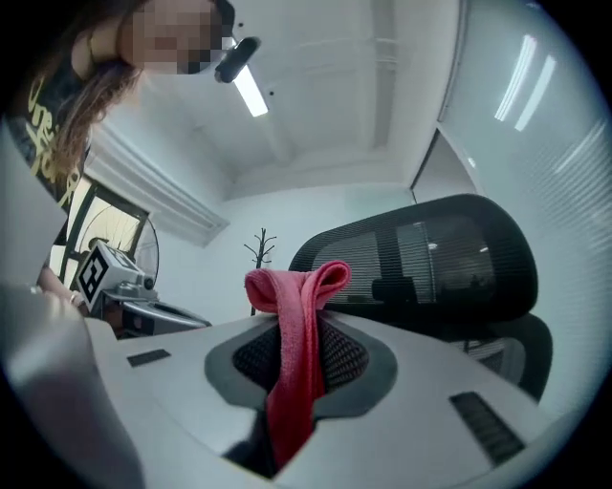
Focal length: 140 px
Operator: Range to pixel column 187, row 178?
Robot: About 183.2 centimetres
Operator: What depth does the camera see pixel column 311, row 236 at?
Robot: About 175.3 centimetres
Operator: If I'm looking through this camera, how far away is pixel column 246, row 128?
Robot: About 191.8 centimetres
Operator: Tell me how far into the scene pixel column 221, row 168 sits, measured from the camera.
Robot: About 245.3 centimetres
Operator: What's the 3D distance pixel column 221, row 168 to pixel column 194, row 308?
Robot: About 261.4 centimetres
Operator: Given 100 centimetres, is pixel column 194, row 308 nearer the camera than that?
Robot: No
